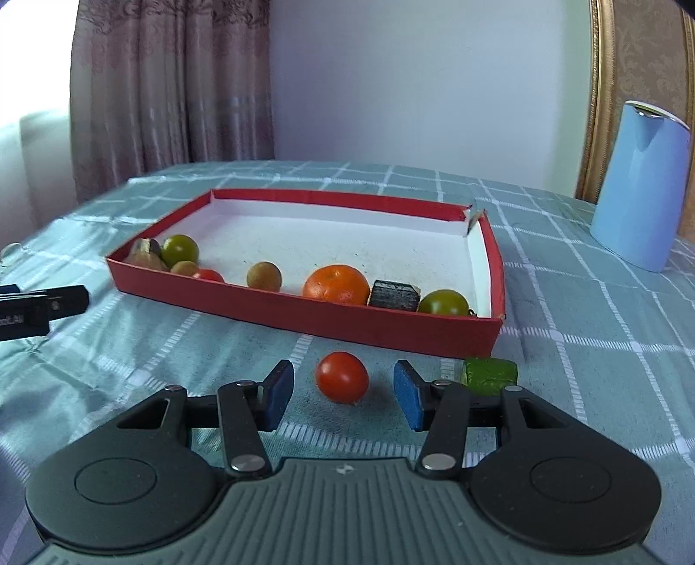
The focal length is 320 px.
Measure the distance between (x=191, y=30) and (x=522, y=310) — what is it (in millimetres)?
1218

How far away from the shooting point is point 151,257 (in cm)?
24.0

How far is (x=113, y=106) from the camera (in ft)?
2.30

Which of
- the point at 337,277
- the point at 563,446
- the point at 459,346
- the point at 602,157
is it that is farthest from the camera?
the point at 602,157

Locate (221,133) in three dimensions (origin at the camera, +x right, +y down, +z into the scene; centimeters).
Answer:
(-47.4, -60.4, 109.7)

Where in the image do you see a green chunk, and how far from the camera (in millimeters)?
(489, 375), 148 millimeters

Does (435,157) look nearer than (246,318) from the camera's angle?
No

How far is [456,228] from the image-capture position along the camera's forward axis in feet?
1.08

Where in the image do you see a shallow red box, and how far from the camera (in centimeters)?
(304,311), 19.5 centimeters

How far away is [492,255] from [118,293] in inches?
12.89

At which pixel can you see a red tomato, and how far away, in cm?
[342,377], 15.8 cm

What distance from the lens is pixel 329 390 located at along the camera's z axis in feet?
0.52

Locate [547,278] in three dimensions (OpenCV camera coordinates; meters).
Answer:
(0.199, -0.010, 0.273)

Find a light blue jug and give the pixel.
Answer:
[639, 187]

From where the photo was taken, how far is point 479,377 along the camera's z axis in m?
0.15

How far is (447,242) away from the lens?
321mm

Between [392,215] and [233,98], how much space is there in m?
1.13

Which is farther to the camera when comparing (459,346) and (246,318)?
(246,318)

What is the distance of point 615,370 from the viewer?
0.561 ft

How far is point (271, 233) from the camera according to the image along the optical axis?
0.33 meters

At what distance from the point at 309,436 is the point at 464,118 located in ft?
3.58
